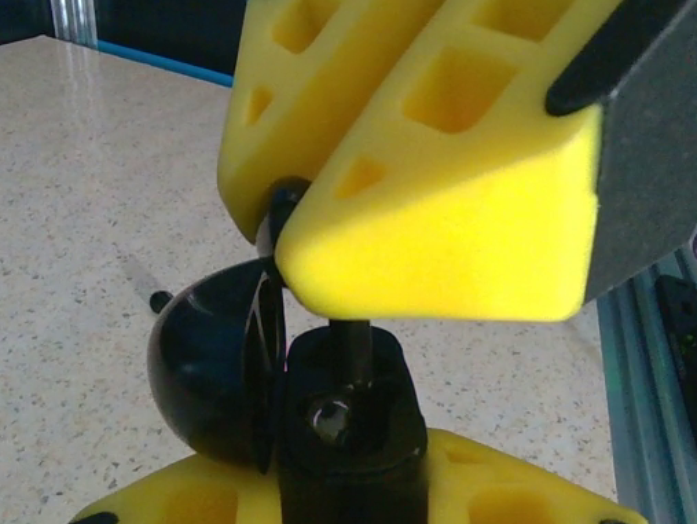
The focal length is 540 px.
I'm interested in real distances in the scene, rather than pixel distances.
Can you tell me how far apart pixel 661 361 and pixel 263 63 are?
0.380 meters

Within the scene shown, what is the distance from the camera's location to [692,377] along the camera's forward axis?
346 mm

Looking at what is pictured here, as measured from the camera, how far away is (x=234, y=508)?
0.221 feet

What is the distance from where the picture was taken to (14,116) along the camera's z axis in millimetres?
500

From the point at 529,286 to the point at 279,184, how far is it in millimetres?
36

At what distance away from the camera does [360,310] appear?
6.7 centimetres

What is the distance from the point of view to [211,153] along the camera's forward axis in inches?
19.88

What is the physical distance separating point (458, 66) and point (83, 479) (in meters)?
0.247

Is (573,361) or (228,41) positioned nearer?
(573,361)

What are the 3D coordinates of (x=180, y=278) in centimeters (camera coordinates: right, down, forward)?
(-11.1, 1.1, 35.4)

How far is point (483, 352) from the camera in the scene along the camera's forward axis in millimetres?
342

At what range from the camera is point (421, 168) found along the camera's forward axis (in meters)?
0.056

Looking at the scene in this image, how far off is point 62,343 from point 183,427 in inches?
10.59

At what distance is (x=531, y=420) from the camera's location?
0.303m

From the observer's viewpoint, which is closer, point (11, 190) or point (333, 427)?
point (333, 427)

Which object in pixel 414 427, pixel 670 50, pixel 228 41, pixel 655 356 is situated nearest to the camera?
pixel 670 50

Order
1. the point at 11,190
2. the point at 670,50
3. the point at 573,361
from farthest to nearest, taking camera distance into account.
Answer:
1. the point at 11,190
2. the point at 573,361
3. the point at 670,50

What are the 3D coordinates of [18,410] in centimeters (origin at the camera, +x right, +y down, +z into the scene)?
(-15.9, 7.2, 25.6)

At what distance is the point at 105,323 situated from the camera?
0.310 metres

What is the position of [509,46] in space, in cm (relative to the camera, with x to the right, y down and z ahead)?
(1.7, -2.3, 5.6)

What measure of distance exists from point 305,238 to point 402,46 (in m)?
0.036

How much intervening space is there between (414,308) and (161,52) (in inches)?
30.24

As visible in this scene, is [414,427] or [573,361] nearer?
[414,427]
